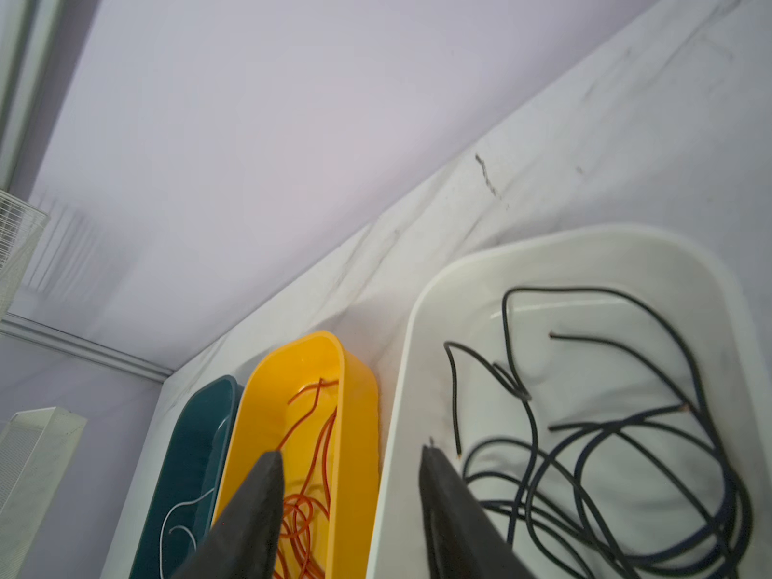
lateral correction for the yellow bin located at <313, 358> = left
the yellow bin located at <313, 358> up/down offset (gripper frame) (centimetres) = down: 15
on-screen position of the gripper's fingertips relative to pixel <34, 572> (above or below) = above
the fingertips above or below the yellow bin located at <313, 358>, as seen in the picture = below
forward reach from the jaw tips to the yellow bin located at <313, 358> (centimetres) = 22
